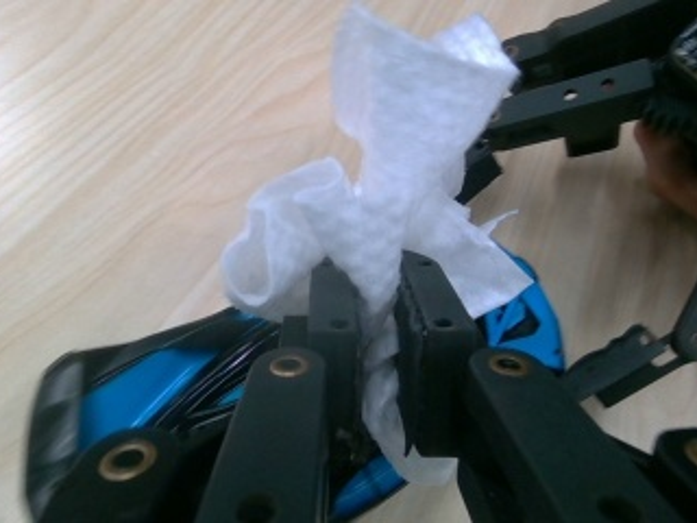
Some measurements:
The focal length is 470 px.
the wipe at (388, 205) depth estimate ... 3 inches
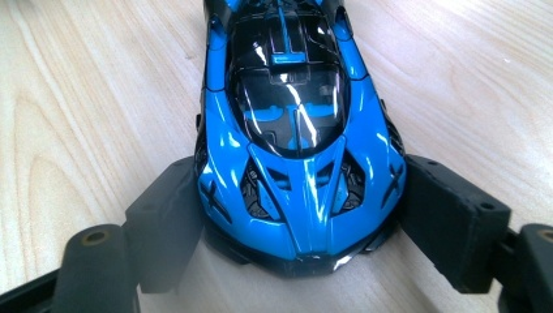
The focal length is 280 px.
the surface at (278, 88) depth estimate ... 4 inches
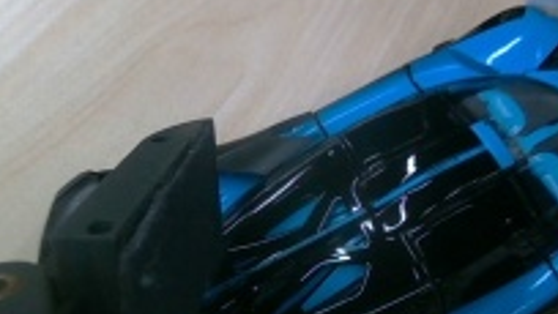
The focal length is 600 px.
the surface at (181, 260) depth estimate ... 3 inches
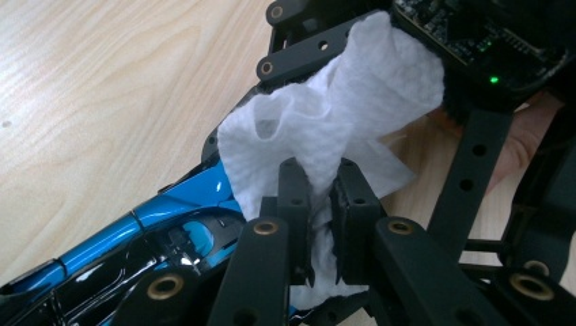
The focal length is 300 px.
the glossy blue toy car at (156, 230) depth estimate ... 4 inches
